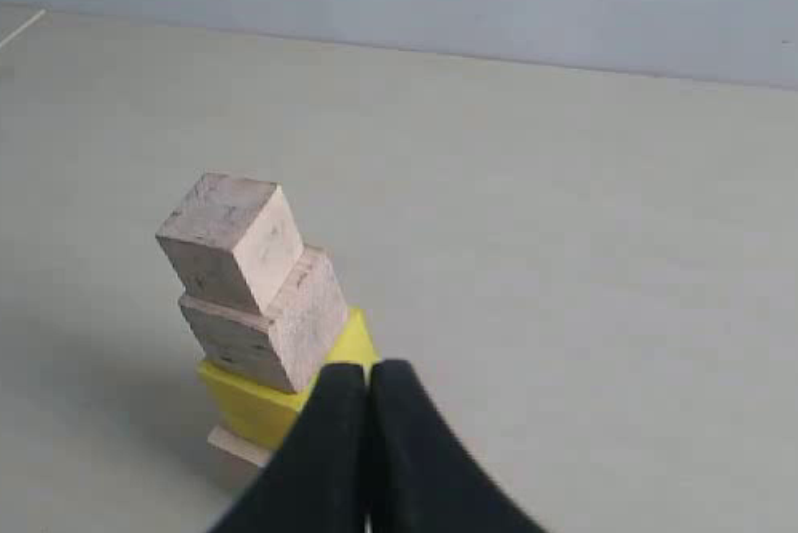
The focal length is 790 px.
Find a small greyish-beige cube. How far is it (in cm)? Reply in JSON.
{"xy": [229, 240], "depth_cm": 30.9}
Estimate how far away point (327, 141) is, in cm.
70.8
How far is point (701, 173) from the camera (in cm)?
59.1
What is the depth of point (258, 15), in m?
0.85
